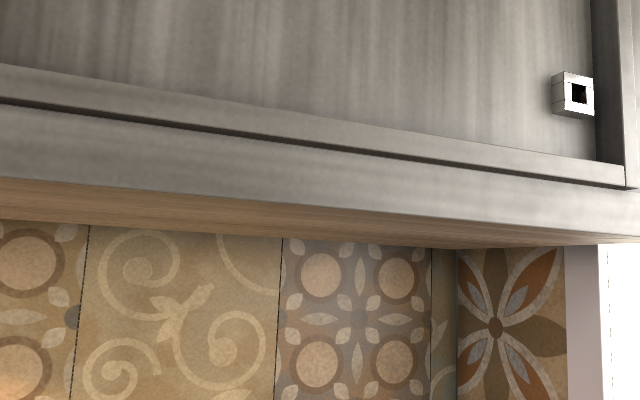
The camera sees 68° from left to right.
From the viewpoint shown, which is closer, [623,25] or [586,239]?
[623,25]

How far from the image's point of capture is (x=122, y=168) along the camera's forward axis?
0.264 m

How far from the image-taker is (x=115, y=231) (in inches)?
22.66

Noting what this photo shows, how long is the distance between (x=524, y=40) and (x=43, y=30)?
0.362m

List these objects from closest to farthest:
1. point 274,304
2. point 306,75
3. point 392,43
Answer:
point 306,75
point 392,43
point 274,304

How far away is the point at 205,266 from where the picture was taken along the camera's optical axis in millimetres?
608

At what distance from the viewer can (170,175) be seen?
0.273 meters

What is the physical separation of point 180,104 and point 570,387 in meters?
0.513

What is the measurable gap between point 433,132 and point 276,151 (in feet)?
0.433

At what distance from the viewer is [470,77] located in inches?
14.97

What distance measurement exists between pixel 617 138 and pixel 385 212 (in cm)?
23.5

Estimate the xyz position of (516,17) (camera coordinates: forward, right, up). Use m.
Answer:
(0.406, 0.168, 0.156)

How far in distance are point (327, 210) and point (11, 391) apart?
0.446 meters

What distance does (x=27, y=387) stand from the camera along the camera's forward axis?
52.5 cm

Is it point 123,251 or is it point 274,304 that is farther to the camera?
point 274,304

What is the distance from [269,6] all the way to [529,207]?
0.800 feet

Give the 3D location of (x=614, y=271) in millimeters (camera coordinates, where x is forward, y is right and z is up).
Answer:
(516, 321, -78)

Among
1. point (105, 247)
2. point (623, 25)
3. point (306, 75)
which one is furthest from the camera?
point (105, 247)

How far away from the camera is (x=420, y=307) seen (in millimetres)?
712

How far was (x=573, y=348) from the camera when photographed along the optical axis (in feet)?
1.733

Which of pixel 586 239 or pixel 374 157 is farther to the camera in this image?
pixel 586 239

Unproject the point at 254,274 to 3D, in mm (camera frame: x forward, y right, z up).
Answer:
(629, -87, -99)

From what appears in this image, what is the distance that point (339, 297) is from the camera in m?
0.668
